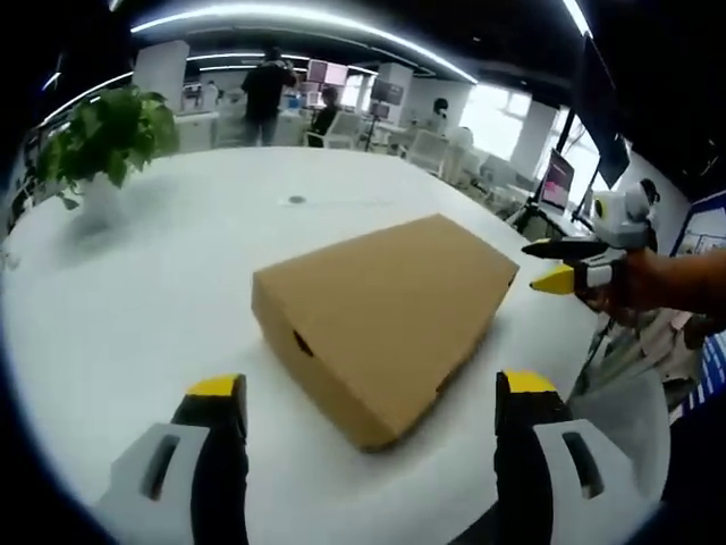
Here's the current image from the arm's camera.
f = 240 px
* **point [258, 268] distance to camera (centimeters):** 30.5
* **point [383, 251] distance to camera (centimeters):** 23.7
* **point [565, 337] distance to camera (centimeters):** 34.2
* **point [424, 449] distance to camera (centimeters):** 17.3
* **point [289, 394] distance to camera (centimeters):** 19.0
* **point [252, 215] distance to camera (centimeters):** 40.6
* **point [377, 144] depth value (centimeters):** 383.5
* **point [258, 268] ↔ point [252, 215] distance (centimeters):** 16.0
